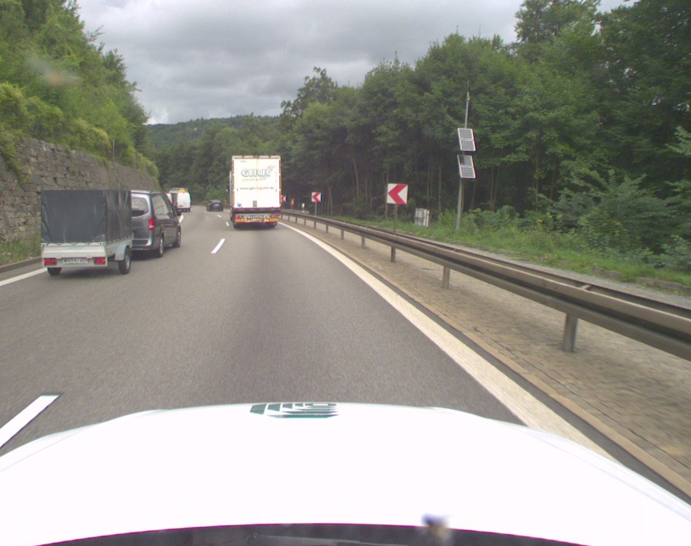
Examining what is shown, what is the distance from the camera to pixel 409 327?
6608 millimetres

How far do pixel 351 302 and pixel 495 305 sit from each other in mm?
2249

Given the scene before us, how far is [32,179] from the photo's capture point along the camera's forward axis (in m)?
16.2

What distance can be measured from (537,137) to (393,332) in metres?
32.2

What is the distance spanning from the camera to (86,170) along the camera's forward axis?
22392 millimetres

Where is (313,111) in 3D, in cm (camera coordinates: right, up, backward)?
(-436, 2009, -6433)

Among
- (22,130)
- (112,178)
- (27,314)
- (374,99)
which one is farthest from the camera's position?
(374,99)

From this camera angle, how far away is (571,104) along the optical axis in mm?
32524

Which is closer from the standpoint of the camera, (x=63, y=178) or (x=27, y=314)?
(x=27, y=314)

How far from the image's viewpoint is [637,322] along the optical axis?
15.8ft

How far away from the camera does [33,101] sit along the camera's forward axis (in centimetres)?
1787

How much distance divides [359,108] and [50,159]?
113 ft

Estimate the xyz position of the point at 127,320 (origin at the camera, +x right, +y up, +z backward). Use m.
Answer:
(-2.94, -0.62, -6.86)

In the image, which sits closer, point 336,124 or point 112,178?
point 112,178

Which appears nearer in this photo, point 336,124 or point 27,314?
point 27,314

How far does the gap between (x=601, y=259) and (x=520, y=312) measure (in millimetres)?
11220

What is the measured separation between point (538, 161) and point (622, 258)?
16.3 m

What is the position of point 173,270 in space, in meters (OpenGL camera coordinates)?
(-4.06, 0.06, -11.99)

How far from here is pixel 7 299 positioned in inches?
345

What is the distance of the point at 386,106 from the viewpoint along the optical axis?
145 feet

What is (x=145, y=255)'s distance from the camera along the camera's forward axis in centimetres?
1281

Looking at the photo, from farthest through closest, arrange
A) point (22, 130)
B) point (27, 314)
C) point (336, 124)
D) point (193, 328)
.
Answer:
point (336, 124), point (22, 130), point (27, 314), point (193, 328)

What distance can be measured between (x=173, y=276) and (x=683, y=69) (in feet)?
102
